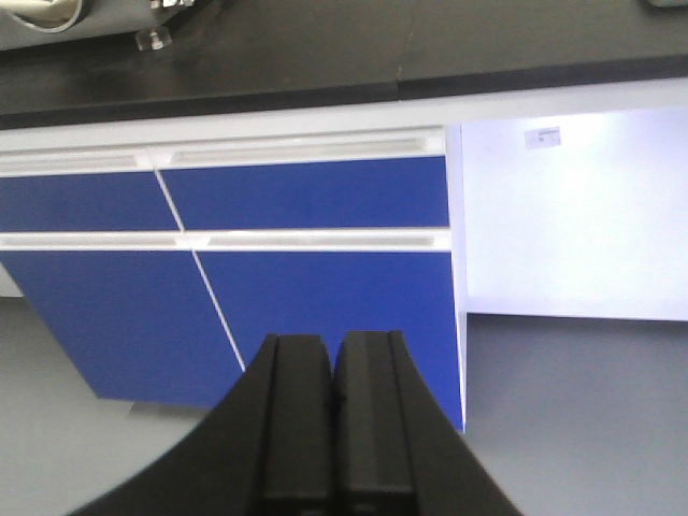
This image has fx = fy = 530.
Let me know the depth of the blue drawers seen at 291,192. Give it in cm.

roughly 70.8 centimetres

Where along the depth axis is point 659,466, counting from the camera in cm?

roughly 103.6 centimetres

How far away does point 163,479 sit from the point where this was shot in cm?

roughly 6.8 centimetres

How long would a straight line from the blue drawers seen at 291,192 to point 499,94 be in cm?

roughly 28.7 centimetres

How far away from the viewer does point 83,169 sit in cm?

roughly 79.3 centimetres

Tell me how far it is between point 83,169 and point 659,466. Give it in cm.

roughly 117.2 centimetres

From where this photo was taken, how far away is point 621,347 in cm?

roughly 113.1 centimetres

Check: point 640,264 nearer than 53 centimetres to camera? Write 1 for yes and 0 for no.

0

